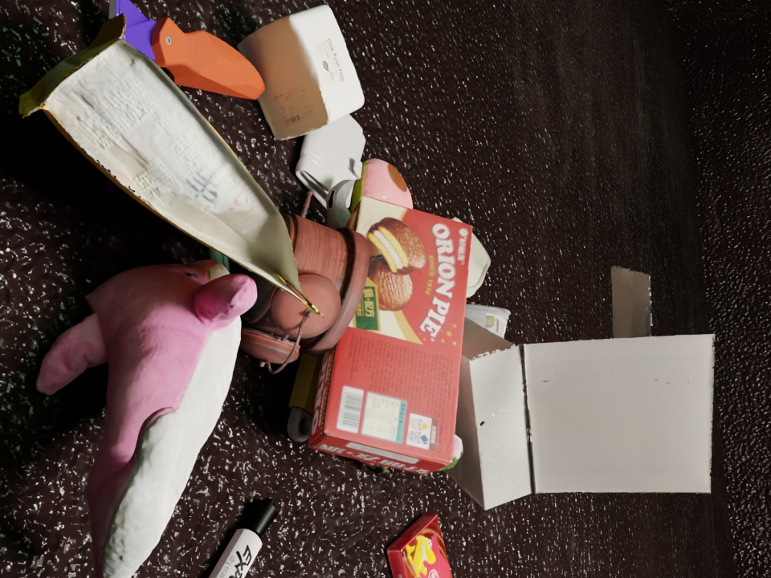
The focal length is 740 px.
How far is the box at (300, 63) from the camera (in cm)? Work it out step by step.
Edge pixels: (281, 17), (323, 126)
True size: about 11.8 cm
Apparent size = sqrt((323 - 281)^2 + (126 - 17)^2) = 117 px
Depth = focal length * true size / apparent size = 740 * 11.8 / 117 = 74.6 cm
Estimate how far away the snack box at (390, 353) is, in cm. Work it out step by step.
Edge pixels: (428, 212), (379, 466)
True size: about 23.4 cm
Apparent size = sqrt((428 - 379)^2 + (466 - 212)^2) = 259 px
Depth = focal length * true size / apparent size = 740 * 23.4 / 259 = 66.9 cm
